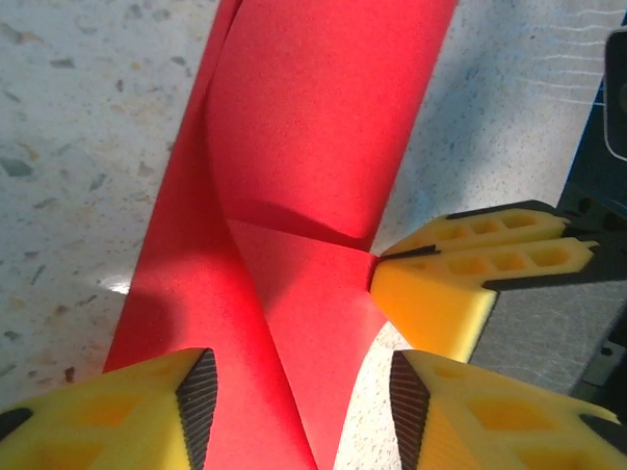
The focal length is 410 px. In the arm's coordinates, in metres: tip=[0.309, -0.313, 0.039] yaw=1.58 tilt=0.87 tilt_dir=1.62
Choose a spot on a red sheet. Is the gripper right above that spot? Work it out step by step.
Red sheet: at (316, 77)
Where the gripper would land: (227, 320)
Gap right in the image: about 0.035 m
Gap up in the image: about 0.060 m
Image right, in the arm's axes = (cos(yaw), sin(yaw)) = (cos(1.58), sin(1.58)) = (-0.009, 1.000)
Image up, in the arm's axes = (-sin(yaw), cos(yaw)) = (-1.000, -0.009)
Move = gap right * image right + gap up * image up = 0.035 * (-0.009, 1.000) + 0.060 * (-1.000, -0.009) = (-0.060, 0.034) m
New position = tip + move = (0.309, -0.313) + (-0.060, 0.034) = (0.249, -0.279) m
Distance to move = sqrt((-0.060)^2 + 0.034^2) = 0.069 m
Lined up (within 0.02 m)? 0.069 >= 0.02, so no
